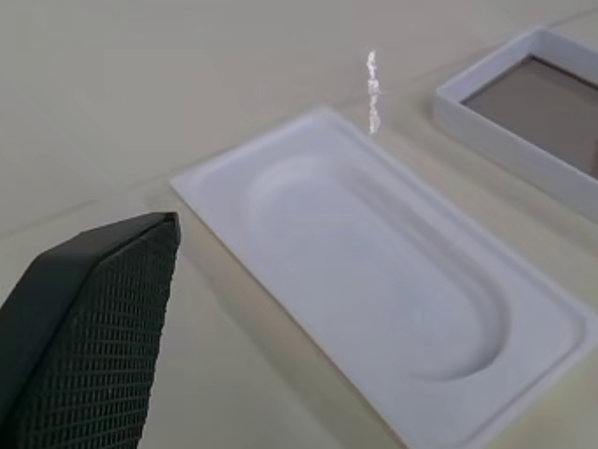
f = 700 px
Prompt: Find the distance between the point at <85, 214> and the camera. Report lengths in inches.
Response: I'd estimate 11.4 inches.

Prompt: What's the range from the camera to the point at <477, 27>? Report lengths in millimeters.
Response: That's 379 millimeters.

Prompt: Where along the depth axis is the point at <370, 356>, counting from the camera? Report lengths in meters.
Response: That's 0.237 meters.

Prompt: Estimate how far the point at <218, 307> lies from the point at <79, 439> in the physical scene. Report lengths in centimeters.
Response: About 18.3 centimeters apart.

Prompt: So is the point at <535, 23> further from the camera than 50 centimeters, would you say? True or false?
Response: false

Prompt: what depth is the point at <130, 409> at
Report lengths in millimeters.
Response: Approximately 85 millimeters.

